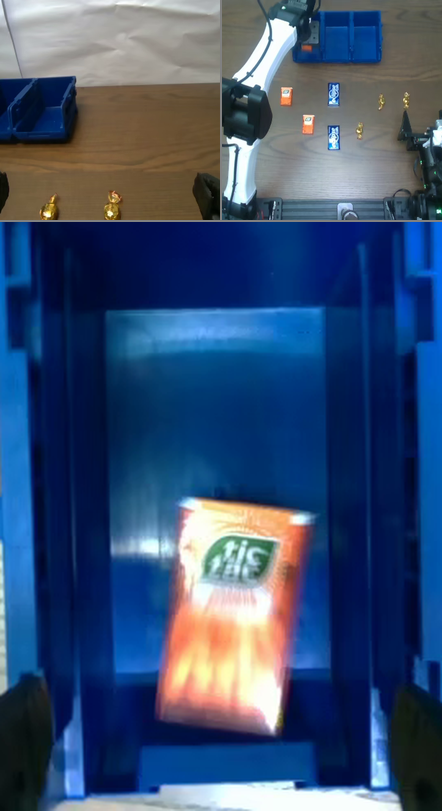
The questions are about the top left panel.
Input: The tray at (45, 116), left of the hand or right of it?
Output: Left.
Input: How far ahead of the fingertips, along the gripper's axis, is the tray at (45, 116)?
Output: 13.2 inches.
